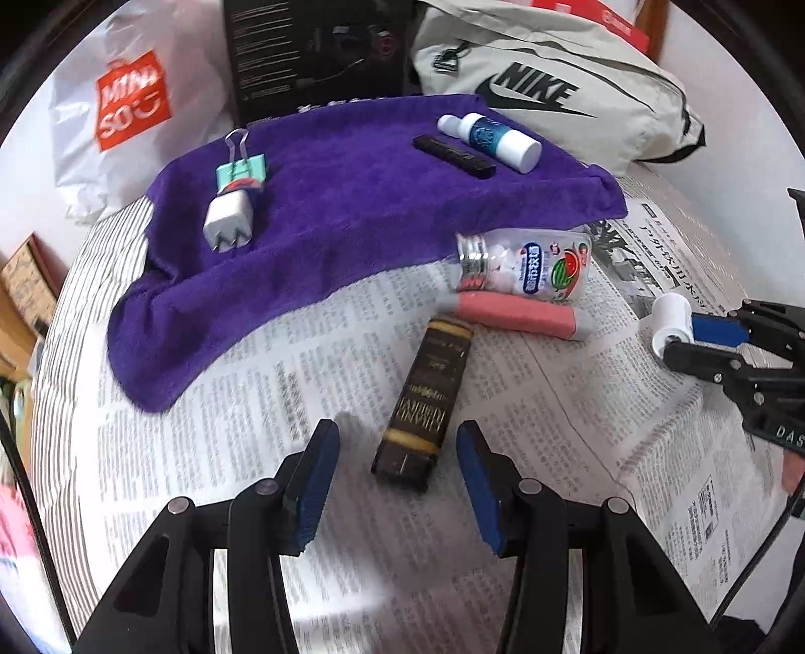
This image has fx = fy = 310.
A gripper closing on the pink tube needs an opening of about 2 centimetres.
The white charger has a depth from the camera of 16 centimetres.
The pink tube at column 518, row 315 and the teal binder clip at column 242, row 169 sit about 23 centimetres from each other.
Taking depth into account, the white charger at column 229, row 219 and the black stick at column 453, row 156 are 18 centimetres apart.
